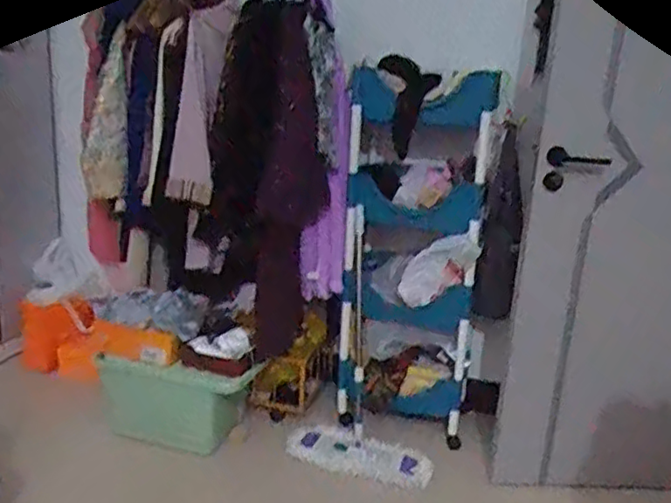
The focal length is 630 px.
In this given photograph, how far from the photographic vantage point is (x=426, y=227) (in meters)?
1.834

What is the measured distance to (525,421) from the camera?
1763mm

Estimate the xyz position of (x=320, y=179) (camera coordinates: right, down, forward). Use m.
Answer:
(-0.046, -0.215, 1.867)

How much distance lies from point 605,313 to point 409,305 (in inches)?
22.04

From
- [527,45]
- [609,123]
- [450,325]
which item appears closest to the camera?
[609,123]

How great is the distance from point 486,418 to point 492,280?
0.440 m

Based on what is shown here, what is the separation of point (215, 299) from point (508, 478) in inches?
39.81

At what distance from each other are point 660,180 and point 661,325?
0.401 m

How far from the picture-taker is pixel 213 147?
172.3 cm

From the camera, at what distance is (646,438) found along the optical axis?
1.699 m

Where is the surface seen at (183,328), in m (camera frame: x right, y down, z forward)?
(-0.453, 0.230, 1.864)

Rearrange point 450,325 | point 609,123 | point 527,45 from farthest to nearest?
point 450,325
point 527,45
point 609,123

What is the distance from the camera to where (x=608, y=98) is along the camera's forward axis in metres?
1.460

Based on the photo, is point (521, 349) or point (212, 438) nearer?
point (521, 349)

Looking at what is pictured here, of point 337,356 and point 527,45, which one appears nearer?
point 527,45

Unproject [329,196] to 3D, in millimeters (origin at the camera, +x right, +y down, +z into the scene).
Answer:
(-17, -169, 1909)

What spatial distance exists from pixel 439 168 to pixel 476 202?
0.472ft

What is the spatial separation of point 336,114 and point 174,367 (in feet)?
2.810

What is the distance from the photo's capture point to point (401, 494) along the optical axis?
5.959 feet

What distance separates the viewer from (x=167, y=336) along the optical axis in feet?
5.925

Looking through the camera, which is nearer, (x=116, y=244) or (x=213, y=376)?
(x=213, y=376)

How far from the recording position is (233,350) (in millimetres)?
1907

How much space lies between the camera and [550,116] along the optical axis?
4.833 feet
